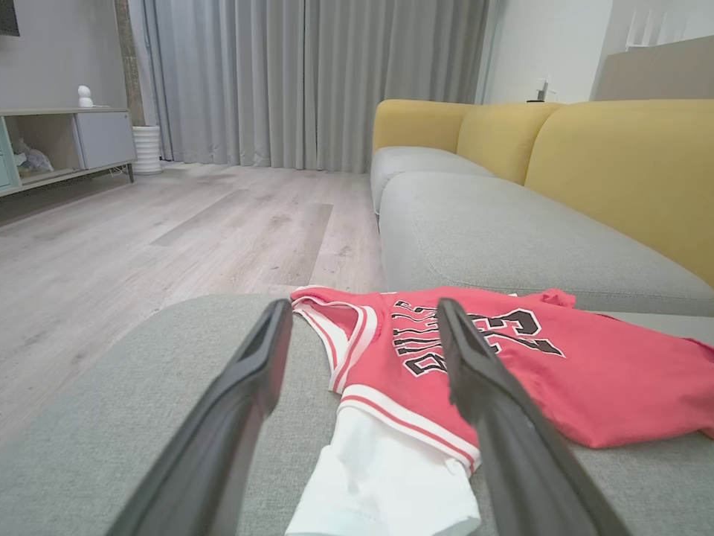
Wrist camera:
Check whether the distance from the camera to the spot at x=621, y=193 exceeds 0.5 metres.
(a) Yes (b) No
-> (a)
Check whether the distance from the camera to the spot at x=317, y=38 exceeds 7.8 metres.
(a) No (b) Yes
-> (a)
Check whether the distance from the camera to the spot at x=388, y=208 exceeds 3 metres.
(a) Yes (b) No
-> (b)
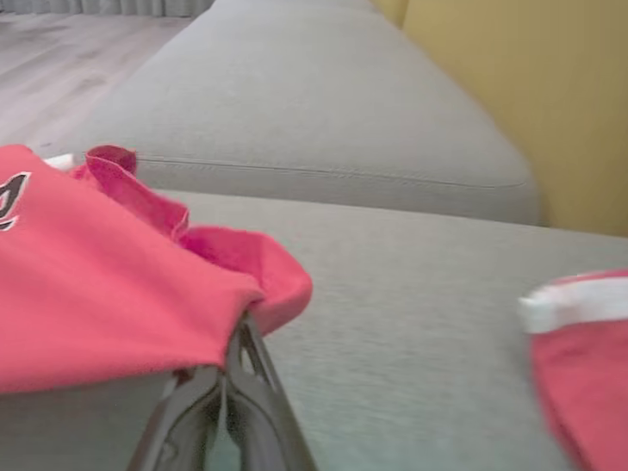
Check whether the distance from the camera to the spot at x=407, y=173 exceeds 1 metre.
(a) Yes (b) No
-> (b)
Check whether the distance from the camera to the spot at x=503, y=229 exceeds 0.2 metres.
(a) No (b) Yes
-> (b)
Check whether the distance from the camera to the spot at x=56, y=26 exceeds 1 metre.
(a) Yes (b) No
-> (a)
